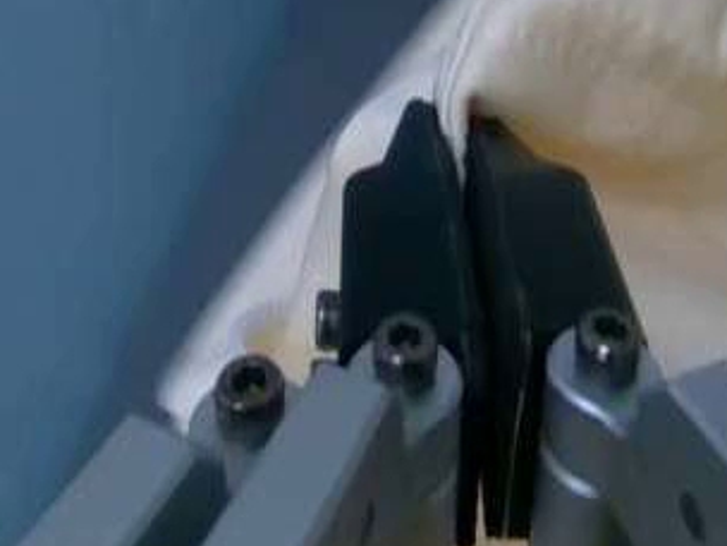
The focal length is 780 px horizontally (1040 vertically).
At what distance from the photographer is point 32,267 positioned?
40.3 centimetres

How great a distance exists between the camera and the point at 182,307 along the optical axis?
0.404 m

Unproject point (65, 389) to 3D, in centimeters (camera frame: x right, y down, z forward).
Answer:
(-15.9, 4.5, 42.2)

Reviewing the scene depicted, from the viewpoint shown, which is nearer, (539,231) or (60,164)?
(539,231)

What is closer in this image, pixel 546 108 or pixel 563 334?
pixel 563 334

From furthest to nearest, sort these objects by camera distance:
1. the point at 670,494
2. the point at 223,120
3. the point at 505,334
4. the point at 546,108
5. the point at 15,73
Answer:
the point at 223,120 > the point at 15,73 > the point at 546,108 > the point at 505,334 > the point at 670,494

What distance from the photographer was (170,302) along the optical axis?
1.362 feet

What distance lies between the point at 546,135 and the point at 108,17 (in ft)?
1.106

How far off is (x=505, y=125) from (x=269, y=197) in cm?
26.5

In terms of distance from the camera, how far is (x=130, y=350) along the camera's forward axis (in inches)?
16.78

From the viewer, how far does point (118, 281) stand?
1.430 feet

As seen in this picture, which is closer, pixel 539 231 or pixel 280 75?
pixel 539 231

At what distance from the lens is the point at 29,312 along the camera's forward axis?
1.328 feet

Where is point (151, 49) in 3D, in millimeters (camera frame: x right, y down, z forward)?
(-120, -95, 433)

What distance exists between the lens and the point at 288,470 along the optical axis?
2.96 inches

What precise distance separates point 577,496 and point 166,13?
0.390m

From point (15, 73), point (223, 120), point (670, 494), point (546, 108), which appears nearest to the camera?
point (670, 494)

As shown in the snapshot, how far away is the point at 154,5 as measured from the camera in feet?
1.416

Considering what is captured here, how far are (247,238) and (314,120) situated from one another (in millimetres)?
56

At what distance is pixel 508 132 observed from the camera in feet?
0.434

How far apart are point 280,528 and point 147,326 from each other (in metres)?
0.370

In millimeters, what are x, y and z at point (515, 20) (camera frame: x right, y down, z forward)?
(26, -32, 129)

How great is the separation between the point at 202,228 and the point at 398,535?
35.6cm
